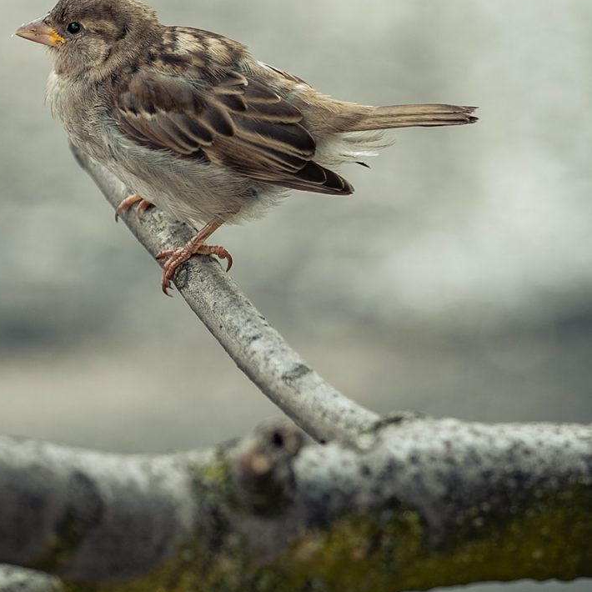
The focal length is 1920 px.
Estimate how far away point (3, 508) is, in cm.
32.3
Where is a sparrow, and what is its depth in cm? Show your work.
Position in the image: (201, 116)
Edges: (16, 34), (474, 119)
Apparent span = sqrt((474 - 16)**2 + (119 - 34)**2) = 466 px
Real span ~ 13.5 cm
Distance = focal length * real span / apparent span = 1920 * 13.5 / 466 = 55.6 cm
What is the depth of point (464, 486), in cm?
36.4
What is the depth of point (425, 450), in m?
0.364
